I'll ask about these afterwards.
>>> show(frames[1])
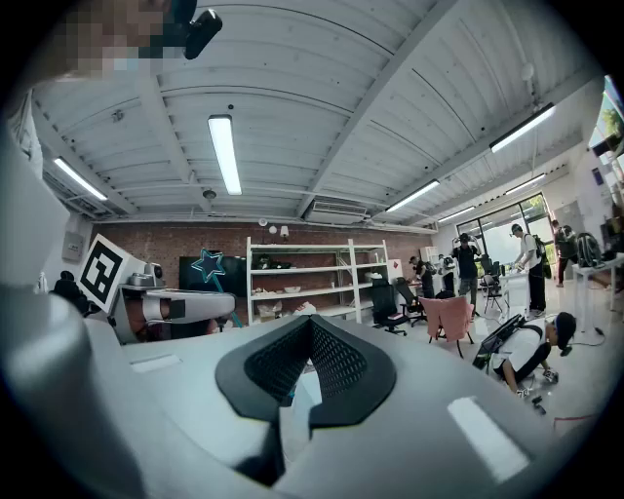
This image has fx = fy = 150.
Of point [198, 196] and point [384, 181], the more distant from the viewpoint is point [384, 181].
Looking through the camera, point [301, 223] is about 3.3m away.
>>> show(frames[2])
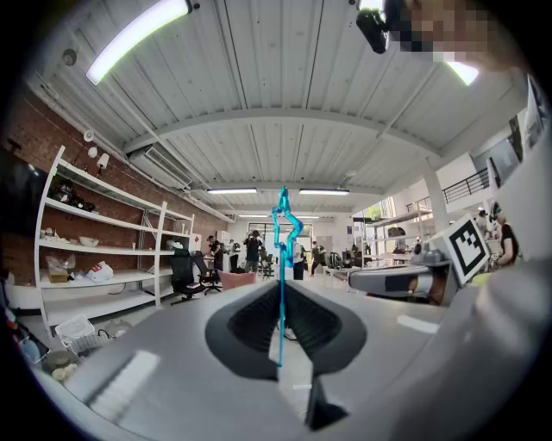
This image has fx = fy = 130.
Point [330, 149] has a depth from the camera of 1.9m.
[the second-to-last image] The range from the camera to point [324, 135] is 1.5m.
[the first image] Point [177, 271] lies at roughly 2.3m from the camera.
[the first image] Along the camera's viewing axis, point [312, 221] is 3.4m out.
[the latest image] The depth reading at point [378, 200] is 3.7m.
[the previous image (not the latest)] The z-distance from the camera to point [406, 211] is 3.8m.
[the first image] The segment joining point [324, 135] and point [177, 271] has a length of 3.4m.
